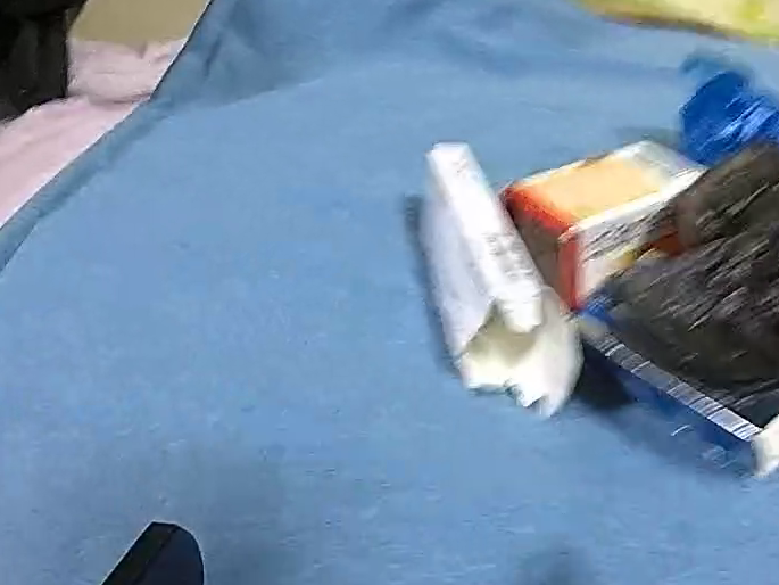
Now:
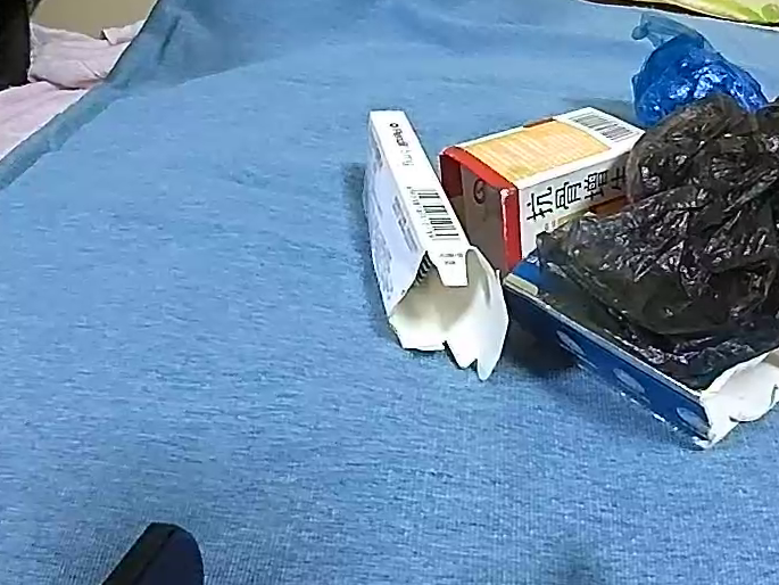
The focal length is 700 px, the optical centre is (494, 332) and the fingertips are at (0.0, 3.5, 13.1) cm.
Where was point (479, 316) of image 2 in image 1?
[545, 356]
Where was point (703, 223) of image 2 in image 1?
[759, 273]
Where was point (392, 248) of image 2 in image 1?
[460, 288]
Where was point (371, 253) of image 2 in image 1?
[433, 289]
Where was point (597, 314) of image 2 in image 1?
[660, 357]
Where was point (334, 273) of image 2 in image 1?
[398, 308]
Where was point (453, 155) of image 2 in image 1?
[515, 193]
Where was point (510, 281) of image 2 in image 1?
[577, 323]
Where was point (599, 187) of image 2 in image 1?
[654, 225]
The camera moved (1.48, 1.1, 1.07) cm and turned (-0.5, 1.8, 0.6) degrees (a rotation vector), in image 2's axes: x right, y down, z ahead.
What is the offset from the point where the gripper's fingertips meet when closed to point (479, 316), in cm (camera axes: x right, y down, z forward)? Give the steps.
In image 1: (545, 356)
Lens distortion: small
Without the rotation = (545, 356) rotated by (0.5, -1.8, -0.6) degrees = (523, 349)
Shift in x = 523 − 479 = 44 px
Pixels from centre = 523 − 494 = 29 px
Depth = (focal length × move right − pixels from centre × move ahead) / shift = (700 × 1.48 − 29 × 1.07) / 44 = (1036 − 31.03) / 44 = 1004.97 / 44 = 22.8 cm
Right of the camera = (x − centre x) × depth / focal length = (479 − 494) × 22.8 / 700 = -0.5 cm
Down from the camera = (y − centre y) × depth / focal length = (316 − 332) × 22.8 / 700 = -0.5 cm
Offset = (right, down, depth) − fingertips = (-0.5, -0.5, 22.8) − (0.0, 3.5, 13.1) = (-0.5, -4.0, 9.7) cm
Between the fingers? no
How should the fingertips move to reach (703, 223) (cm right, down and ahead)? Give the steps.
In image 1: (759, 273)
Lens distortion: small
Without the rotation = (759, 273) rotated by (0.5, -1.8, -0.6) degrees = (734, 265)
Shift in y = 265 − 223 = 42 px
Pixels from centre = 265 − 332 = -67 px
Depth = (focal length × move down − pixels from centre × move ahead) / shift = (700 × 1.1 − (-67) × 1.07) / 42 = (770 − (-71.69)) / 42 = 841.69 / 42 = 20.0 cm
Right of the camera ≈ 6.2 cm
Down from the camera ≈ -3.2 cm
Offset = (right, down, depth) − fingertips = (6.2, -3.2, 20.0) − (0.0, 3.5, 13.1) = (6.2, -6.7, 6.9) cm
Between the fingers? no
